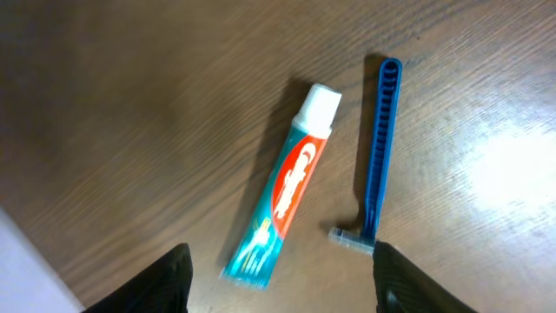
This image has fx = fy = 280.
The image puts the point at [305, 176] at a depth of 162 millimeters.
The distance separating the point at [129, 159] and the point at [190, 15] is roughly 102 millimeters.
The difference in camera distance, the point at [16, 173] minus the point at [241, 58], is 40 millimeters.
The image puts the point at [190, 15] at a depth of 161 millimeters.
